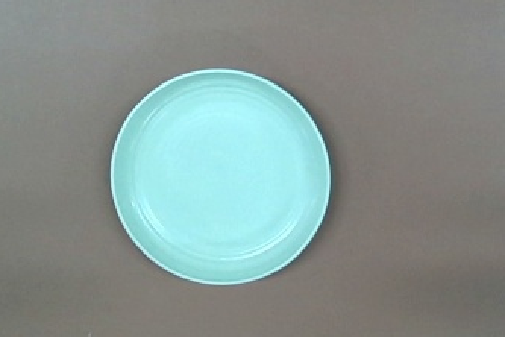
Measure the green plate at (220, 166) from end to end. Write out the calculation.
Actual span ≈ 19.9 cm
Edge pixels: (111, 177), (329, 177)
Apparent span = 329 - 111 = 218 px
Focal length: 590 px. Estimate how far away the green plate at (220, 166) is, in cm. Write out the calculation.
Depth = focal length · actual span / apparent span = 590 · 19.9 / 218 = 53.9 cm
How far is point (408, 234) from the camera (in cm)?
56.1
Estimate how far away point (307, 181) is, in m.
0.54
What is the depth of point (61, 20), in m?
0.53
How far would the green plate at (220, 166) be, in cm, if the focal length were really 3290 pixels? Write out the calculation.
Depth = focal length · actual span / apparent span = 3290 · 19.9 / 218 = 300.3 cm
